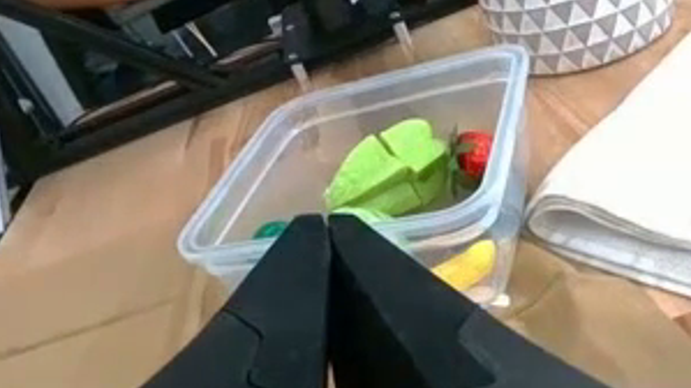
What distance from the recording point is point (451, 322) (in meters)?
0.075

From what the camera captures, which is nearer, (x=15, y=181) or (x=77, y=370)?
(x=77, y=370)

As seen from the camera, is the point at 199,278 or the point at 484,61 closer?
the point at 484,61

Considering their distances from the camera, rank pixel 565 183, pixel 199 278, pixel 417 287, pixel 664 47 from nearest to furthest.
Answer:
pixel 417 287, pixel 565 183, pixel 199 278, pixel 664 47

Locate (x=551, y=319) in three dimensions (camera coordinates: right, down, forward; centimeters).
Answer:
(8.7, 5.3, 34.1)

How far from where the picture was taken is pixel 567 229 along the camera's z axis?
37.9 cm

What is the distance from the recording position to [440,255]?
1.074 ft

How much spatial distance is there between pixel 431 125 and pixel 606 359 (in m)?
0.190

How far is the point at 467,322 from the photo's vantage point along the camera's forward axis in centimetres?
7.5

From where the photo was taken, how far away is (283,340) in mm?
69

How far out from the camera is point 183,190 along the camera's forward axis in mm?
612

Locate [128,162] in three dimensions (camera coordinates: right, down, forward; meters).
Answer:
(-0.216, -0.031, 0.724)

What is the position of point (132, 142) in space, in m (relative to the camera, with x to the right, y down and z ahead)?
(-0.224, -0.054, 0.766)

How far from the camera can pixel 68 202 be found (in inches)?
27.11

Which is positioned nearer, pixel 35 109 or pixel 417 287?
pixel 417 287

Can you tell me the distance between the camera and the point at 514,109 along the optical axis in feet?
1.221

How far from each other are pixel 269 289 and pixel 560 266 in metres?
0.295

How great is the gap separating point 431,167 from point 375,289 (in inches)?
14.04

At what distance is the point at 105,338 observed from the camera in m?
0.461

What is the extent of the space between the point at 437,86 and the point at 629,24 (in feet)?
0.519

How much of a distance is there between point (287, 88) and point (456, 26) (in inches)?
6.74

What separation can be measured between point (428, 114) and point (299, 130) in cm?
8.5

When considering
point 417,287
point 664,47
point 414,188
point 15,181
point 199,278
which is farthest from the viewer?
point 15,181
